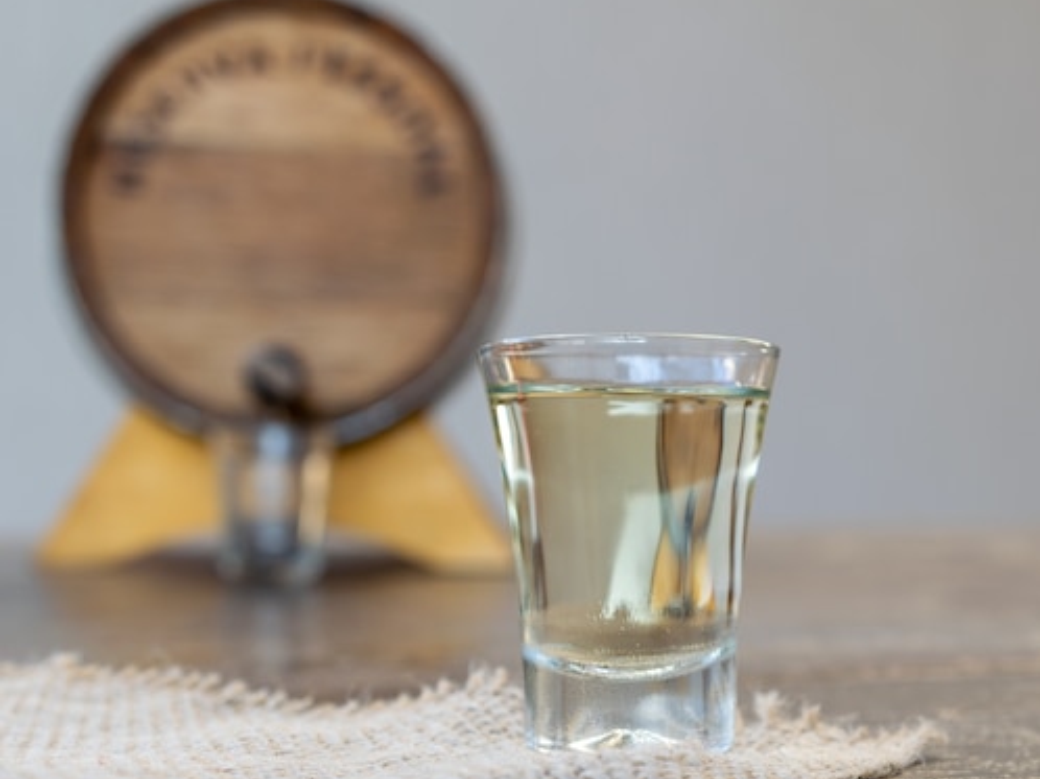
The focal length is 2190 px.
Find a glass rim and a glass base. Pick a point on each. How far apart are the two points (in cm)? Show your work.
Glass rim: at (631, 341), depth ≈ 35.3 cm
Glass base: at (629, 706), depth ≈ 35.6 cm
Difference across the image ≈ 5.9 cm
Depth difference = 35.6 − 35.3 = 0.3 cm
Straight-line distance = √(difference across the image² + depth difference²) = √(5.9² + 0.3²) = 5.9 cm
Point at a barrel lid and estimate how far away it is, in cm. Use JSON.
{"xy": [280, 214], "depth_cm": 76.5}
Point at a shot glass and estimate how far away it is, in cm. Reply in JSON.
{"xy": [629, 527], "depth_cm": 35.8}
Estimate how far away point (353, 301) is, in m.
0.760
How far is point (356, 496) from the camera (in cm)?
76.5
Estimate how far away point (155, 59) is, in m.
0.765
